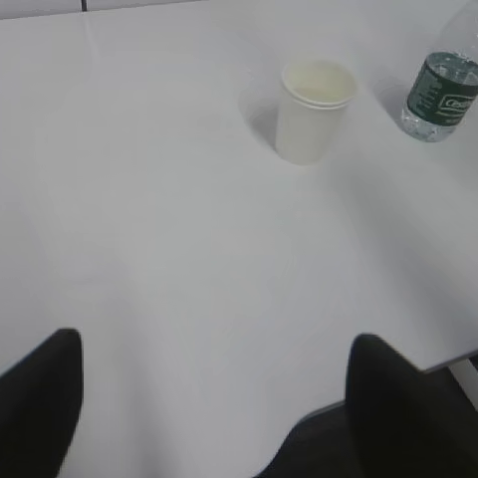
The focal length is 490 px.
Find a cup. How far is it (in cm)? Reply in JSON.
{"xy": [318, 89], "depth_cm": 45.3}
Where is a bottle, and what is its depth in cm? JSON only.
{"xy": [460, 62], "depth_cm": 45.1}
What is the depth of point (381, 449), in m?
0.09
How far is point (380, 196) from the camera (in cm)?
46.6
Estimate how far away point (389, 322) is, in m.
0.38
